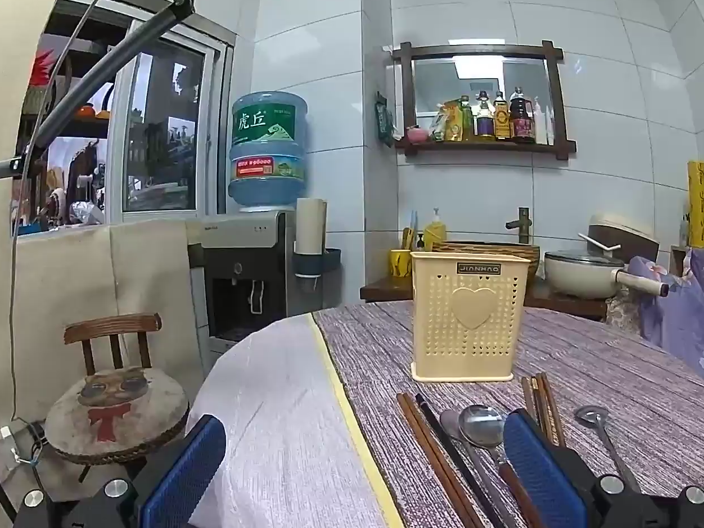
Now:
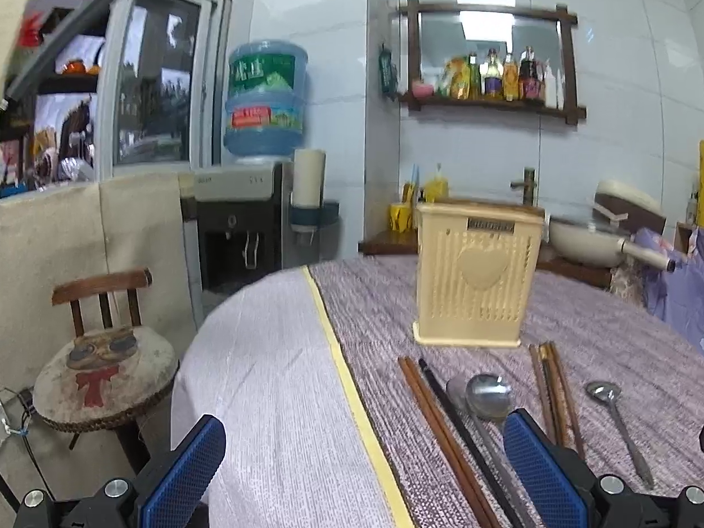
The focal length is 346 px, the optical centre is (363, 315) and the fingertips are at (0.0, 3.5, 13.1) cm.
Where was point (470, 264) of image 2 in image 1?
[461, 305]
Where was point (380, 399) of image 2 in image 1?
[380, 431]
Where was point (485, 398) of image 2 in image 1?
[476, 426]
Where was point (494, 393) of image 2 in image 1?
[485, 421]
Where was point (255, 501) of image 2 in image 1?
[265, 519]
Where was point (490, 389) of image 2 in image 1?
[481, 418]
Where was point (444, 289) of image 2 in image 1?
[438, 330]
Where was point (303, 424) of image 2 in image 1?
[309, 454]
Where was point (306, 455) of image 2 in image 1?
[312, 480]
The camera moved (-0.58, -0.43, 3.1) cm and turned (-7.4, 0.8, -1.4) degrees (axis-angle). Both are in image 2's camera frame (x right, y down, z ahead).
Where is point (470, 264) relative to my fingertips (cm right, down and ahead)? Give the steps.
In image 1: (461, 305)
Lens distortion: too large to triangulate
Estimated depth ≈ 35.5 cm
Right of the camera ≈ 11.5 cm
Down from the camera ≈ -5.5 cm
Offset = (right, down, depth) - fingertips = (11.5, -5.5, 35.5) - (0.0, 3.5, 13.1) = (11.5, -9.0, 22.4) cm
Between the fingers? no
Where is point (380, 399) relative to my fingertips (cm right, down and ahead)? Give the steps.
In image 1: (380, 431)
Lens distortion: too large to triangulate
Estimated depth ≈ 29.3 cm
Right of the camera = (x - centre x) · depth / focal length = (380 - 363) · 29.3 / 346 = 1.4 cm
Down from the camera = (y - centre y) · depth / focal length = (399 - 315) · 29.3 / 346 = 7.1 cm
Offset = (right, down, depth) - fingertips = (1.4, 7.1, 29.3) - (0.0, 3.5, 13.1) = (1.4, 3.6, 16.2) cm
Between the fingers? no
